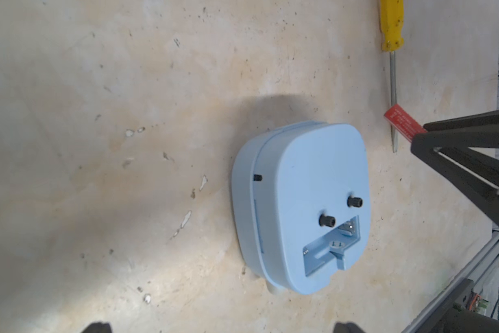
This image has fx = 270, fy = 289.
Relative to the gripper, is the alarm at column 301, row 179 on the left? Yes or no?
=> No
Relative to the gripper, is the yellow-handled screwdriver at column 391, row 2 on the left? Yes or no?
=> No
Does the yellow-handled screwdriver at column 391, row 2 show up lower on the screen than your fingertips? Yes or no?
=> No
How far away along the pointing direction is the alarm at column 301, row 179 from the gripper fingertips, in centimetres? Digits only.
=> 6.5
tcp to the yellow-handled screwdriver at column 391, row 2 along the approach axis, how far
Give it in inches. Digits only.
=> 8.3
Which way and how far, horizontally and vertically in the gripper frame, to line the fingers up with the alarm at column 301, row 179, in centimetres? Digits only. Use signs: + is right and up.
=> 4.7, 2.1
